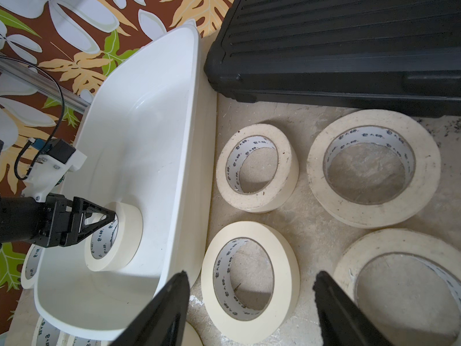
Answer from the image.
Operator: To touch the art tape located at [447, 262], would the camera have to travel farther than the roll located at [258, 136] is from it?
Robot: no
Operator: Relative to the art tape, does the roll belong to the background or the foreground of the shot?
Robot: the background
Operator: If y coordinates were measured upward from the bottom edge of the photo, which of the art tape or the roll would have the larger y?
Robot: the roll
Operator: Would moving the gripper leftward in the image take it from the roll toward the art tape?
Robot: no
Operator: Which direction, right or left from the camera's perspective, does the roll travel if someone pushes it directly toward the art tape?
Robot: right
